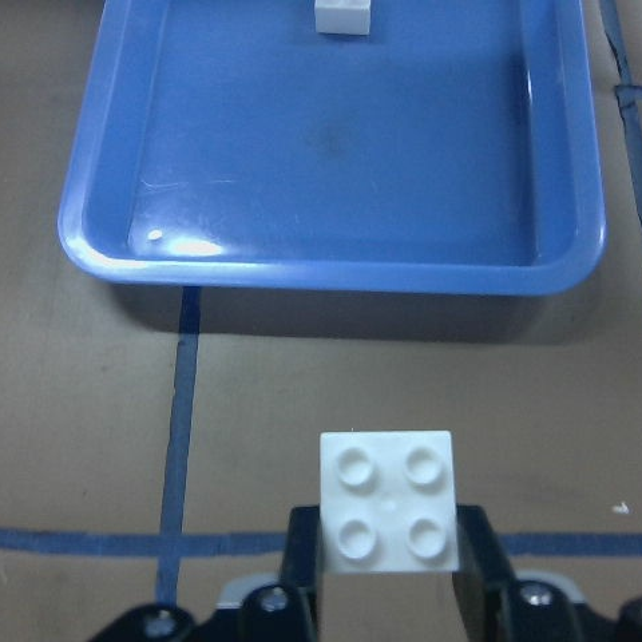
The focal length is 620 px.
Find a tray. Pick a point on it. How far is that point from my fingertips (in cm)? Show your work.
Where the fingertips would meet: pixel (387, 546), depth ≈ 16.0 cm
Tray: pixel (256, 150), depth ≈ 34.5 cm
Ahead = object depth − fingertip depth = 34.5 − 16.0 = 18.5 cm
Right of the fingertips ≈ -5.9 cm
Down from the fingertips ≈ -15.4 cm
Distance = √(ahead² + right² + down²) = √(18.5² + (-5.9)² + (-15.4)²) = 24.8 cm
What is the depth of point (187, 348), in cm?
30.9
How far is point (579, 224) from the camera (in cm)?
29.1
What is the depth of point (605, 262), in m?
0.320
